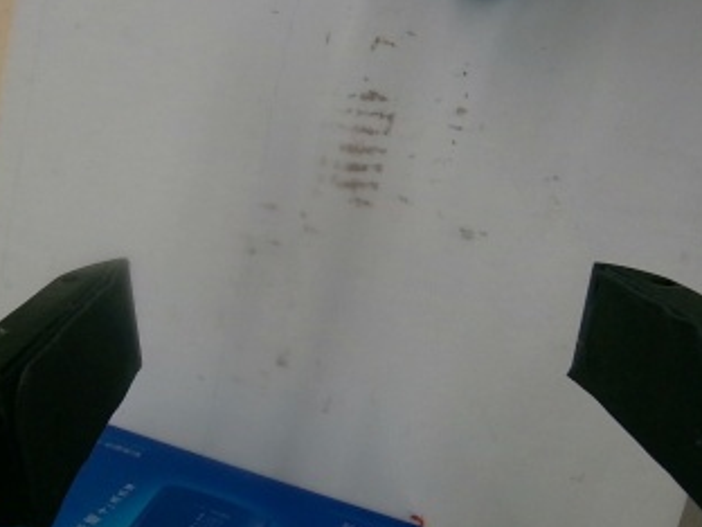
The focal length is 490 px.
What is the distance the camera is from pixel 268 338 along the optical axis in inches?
12.65

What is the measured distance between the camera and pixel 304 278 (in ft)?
1.041

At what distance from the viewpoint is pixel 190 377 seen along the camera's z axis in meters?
0.328

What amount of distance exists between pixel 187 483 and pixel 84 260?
0.553ft

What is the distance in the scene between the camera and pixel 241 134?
0.316m

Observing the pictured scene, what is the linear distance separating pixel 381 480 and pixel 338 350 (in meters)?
0.090

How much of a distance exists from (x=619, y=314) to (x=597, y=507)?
28.8 cm

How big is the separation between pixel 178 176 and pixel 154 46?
0.295 ft

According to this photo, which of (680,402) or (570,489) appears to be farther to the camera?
(570,489)

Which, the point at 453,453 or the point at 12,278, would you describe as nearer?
the point at 453,453

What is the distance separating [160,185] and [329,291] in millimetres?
136

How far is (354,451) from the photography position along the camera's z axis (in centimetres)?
32.1

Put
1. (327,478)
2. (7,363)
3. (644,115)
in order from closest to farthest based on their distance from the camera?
(7,363), (644,115), (327,478)

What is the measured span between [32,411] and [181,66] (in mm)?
307

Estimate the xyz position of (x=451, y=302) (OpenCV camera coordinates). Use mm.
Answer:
(61, 24, 311)

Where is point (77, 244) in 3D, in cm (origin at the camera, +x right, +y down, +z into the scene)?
(-19.5, -1.4, 33.0)

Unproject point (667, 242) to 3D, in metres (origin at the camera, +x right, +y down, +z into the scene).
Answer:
(0.182, -0.012, 0.300)

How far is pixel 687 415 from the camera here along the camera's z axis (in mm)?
71

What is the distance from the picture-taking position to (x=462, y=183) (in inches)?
12.08

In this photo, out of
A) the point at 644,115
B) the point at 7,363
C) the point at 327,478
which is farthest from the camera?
the point at 327,478

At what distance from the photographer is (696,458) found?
0.070 m

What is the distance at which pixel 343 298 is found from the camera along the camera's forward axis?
31.6 centimetres

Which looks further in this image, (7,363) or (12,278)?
(12,278)
